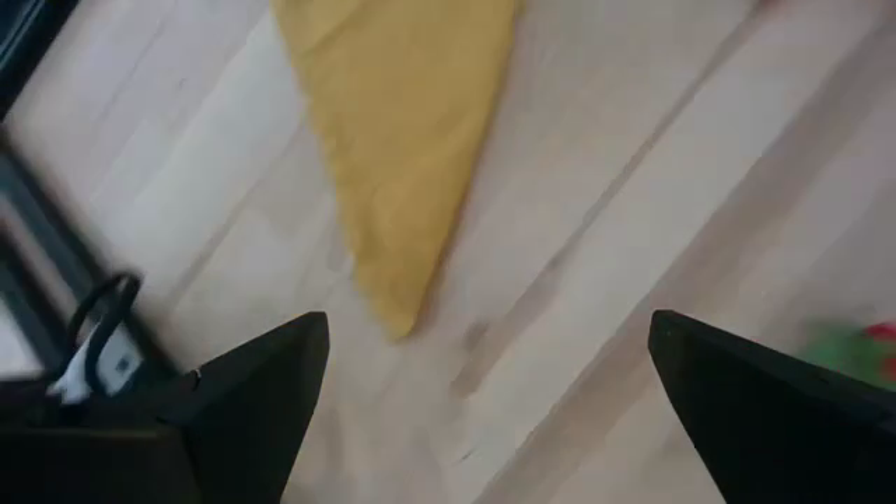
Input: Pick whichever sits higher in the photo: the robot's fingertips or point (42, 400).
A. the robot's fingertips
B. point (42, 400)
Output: A
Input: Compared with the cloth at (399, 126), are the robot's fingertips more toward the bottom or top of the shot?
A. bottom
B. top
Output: A
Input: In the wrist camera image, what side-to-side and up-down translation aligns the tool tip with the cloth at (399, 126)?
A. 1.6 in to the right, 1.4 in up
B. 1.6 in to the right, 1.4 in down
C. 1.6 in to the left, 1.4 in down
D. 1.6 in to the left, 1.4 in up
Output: D
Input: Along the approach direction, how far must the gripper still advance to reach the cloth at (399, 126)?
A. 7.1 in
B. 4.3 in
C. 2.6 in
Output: A
